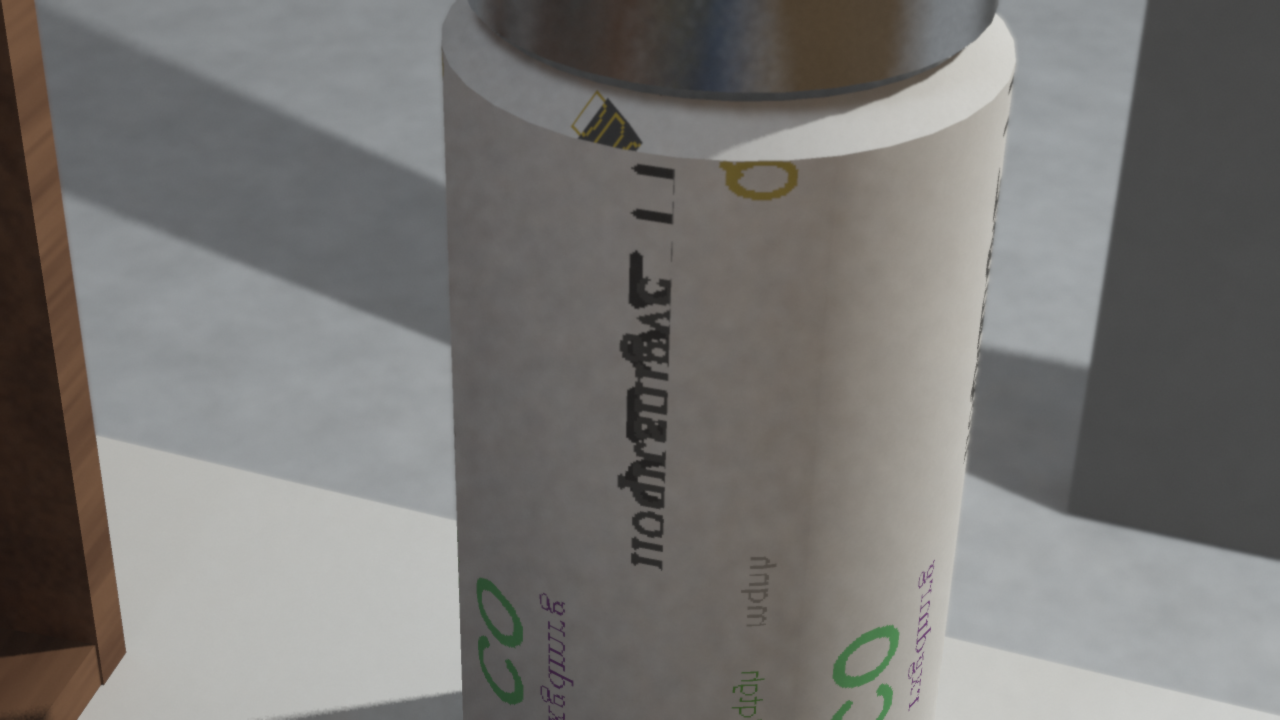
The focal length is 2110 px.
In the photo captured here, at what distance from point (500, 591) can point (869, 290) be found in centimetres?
7.1

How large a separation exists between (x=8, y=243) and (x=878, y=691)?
144 millimetres

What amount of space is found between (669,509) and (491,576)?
3.6cm

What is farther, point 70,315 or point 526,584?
point 70,315

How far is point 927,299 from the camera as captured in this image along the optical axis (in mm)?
256

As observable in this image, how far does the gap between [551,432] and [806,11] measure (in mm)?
65

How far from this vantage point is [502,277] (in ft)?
0.85

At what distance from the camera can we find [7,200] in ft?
1.02

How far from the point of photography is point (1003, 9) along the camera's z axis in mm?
2612

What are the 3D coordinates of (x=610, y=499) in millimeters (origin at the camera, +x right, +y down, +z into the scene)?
(-4, 17, 263)

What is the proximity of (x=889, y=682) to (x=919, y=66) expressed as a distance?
0.300ft

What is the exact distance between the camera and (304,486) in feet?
1.34

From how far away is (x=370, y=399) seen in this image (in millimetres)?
1836

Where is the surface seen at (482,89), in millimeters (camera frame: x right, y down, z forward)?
(-19, -32, 249)

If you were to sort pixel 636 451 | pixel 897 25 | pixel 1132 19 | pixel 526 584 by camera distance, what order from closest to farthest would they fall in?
pixel 897 25 → pixel 636 451 → pixel 526 584 → pixel 1132 19

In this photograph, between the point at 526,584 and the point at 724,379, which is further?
the point at 526,584

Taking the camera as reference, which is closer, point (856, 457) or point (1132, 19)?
point (856, 457)

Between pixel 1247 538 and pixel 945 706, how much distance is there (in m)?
1.37

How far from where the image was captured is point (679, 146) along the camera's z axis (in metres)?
0.24

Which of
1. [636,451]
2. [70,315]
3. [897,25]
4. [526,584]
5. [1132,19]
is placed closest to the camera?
[897,25]

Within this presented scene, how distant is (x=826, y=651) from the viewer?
0.909 feet

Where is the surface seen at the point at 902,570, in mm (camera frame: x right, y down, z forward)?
(35, 28, 279)

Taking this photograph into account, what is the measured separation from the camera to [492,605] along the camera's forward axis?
28.9 centimetres
